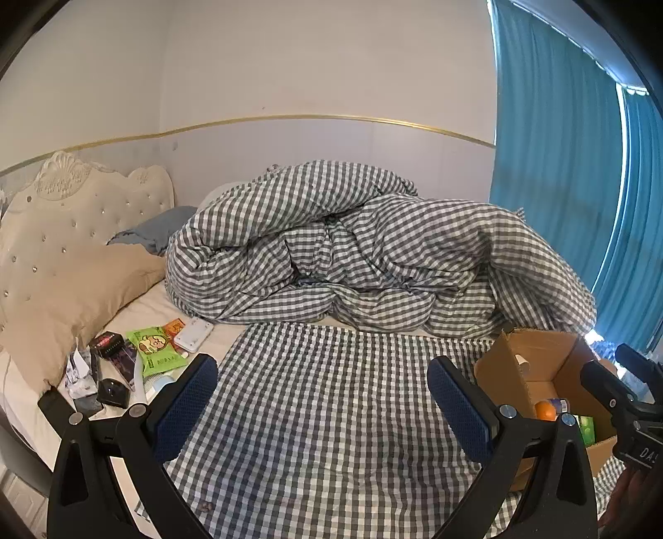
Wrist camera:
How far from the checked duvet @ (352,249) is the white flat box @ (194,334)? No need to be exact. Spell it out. Four hundred thirty-seven millimetres.
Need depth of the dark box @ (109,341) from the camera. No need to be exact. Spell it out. Four hundred fifty millimetres.
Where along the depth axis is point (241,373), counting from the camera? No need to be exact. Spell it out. Four hundred eighty-six millimetres.
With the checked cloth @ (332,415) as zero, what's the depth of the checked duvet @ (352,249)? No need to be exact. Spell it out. One hundred ninety millimetres.
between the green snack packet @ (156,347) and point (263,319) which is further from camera Point (263,319).
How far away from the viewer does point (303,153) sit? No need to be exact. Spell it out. One thousand two hundred sixty-one millimetres.
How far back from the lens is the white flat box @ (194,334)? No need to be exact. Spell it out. Five hundred fifty-nine millimetres.
